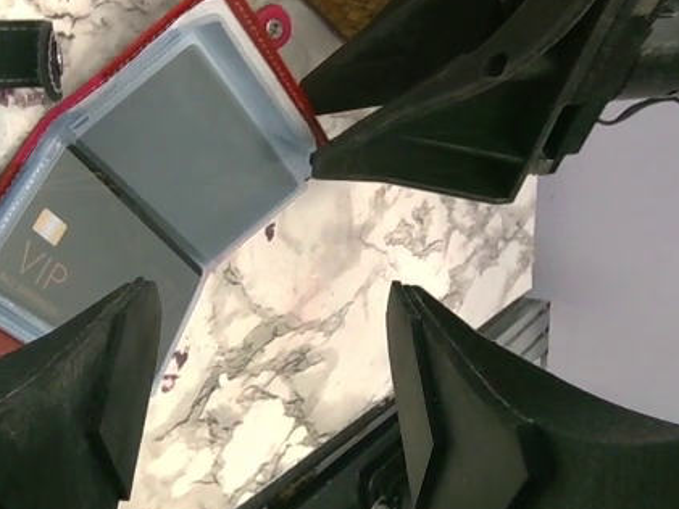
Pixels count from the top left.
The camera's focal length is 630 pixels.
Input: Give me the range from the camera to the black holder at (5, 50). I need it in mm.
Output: 186 millimetres
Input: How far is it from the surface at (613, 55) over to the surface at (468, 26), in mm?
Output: 70 millimetres
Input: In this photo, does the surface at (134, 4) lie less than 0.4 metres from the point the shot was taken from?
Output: yes
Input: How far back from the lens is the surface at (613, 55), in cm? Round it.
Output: 21 centimetres
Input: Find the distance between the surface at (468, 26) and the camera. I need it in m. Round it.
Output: 0.26 metres
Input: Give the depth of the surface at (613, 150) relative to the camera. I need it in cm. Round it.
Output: 67 centimetres
